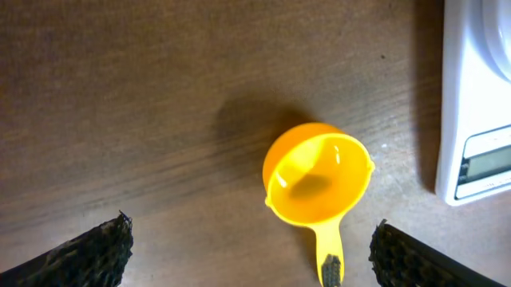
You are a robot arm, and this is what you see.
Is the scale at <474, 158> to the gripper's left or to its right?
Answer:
That's right.
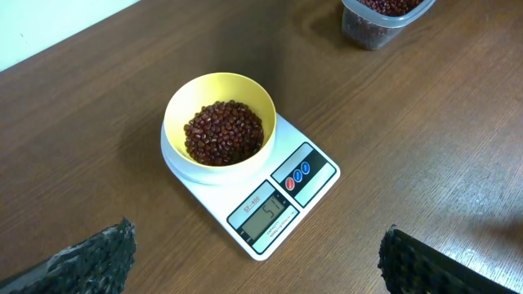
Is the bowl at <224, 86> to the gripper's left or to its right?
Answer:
That's left.
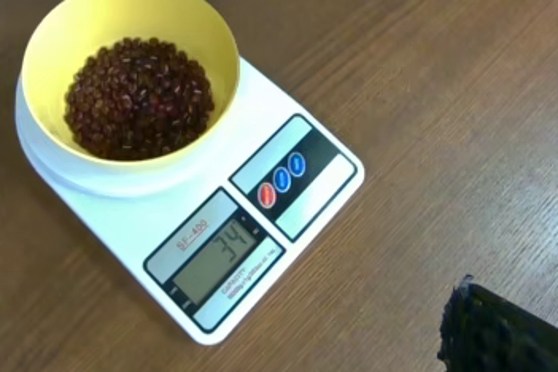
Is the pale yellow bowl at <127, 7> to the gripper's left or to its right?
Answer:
That's left.
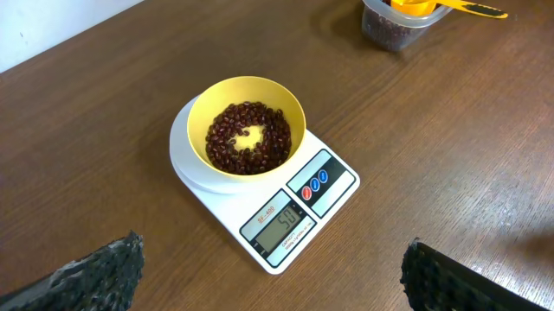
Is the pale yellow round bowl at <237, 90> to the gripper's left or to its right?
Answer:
That's left.
